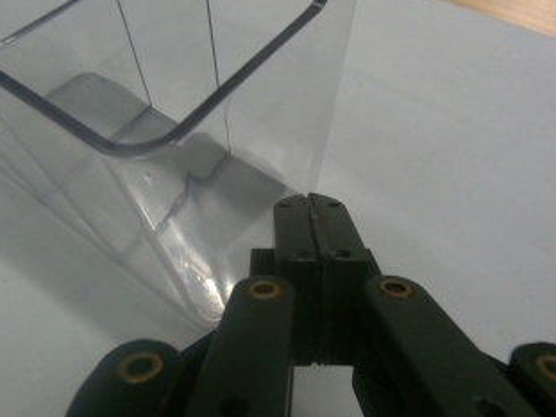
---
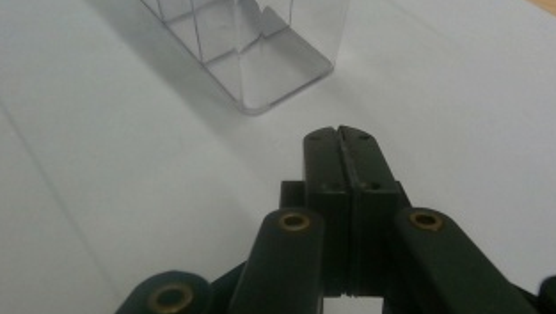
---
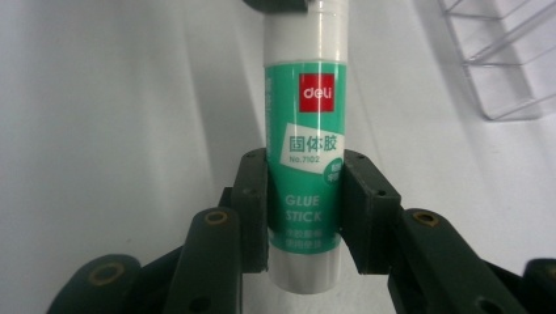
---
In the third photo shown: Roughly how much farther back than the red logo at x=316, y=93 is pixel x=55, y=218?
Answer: roughly 3.6 cm
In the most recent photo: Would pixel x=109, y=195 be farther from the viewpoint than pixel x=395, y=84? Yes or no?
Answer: no
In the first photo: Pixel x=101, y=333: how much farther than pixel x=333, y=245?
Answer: roughly 3.5 cm
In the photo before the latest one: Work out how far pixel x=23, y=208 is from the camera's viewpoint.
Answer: roughly 16.0 cm
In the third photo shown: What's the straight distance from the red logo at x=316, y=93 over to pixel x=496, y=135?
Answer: roughly 17.5 cm
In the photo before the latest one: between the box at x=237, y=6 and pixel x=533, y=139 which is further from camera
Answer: pixel x=533, y=139
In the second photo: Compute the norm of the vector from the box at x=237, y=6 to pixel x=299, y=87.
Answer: roughly 6.6 cm
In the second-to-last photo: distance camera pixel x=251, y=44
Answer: roughly 15.9 cm
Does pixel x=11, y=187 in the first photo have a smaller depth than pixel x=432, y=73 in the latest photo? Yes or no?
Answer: yes
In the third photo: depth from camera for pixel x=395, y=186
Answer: roughly 15.2 cm
